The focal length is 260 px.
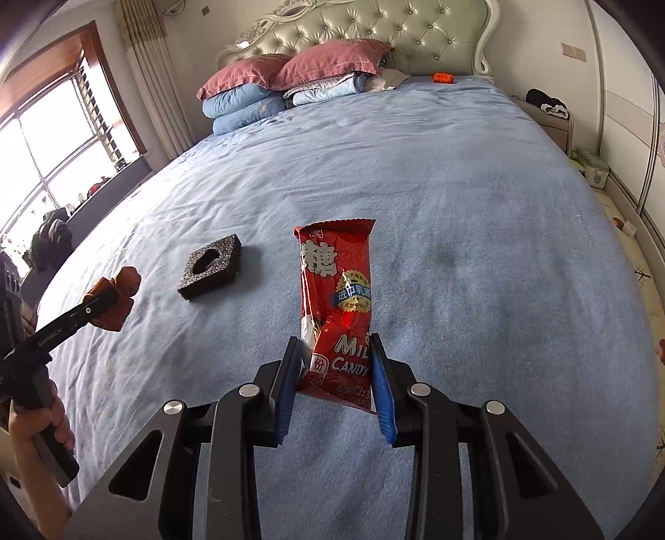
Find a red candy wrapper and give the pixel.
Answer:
[337,283]

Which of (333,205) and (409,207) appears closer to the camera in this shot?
(409,207)

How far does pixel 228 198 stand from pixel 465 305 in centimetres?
40.1

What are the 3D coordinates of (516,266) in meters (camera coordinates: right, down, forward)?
(0.146, -0.011, 0.163)

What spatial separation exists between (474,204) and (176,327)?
32.2cm

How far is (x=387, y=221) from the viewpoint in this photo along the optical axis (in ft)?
0.775

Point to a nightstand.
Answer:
[556,129]

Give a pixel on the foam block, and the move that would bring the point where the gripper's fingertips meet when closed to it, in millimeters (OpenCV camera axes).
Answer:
(212, 266), offset (-120, -50, 108)

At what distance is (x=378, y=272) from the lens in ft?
0.642

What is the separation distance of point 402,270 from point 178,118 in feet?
7.571

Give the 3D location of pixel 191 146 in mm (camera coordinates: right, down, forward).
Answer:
(-1175, -1129, 1717)

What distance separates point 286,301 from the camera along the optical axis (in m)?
0.200

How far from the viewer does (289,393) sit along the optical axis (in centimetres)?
8.7

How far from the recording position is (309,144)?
0.486 meters

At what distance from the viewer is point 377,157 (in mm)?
347

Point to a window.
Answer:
[50, 137]

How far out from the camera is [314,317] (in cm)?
11.5

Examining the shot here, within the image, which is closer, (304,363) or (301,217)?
(304,363)

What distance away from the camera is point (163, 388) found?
169 millimetres

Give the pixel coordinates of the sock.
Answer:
(125, 287)

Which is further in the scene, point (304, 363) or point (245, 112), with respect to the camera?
point (245, 112)
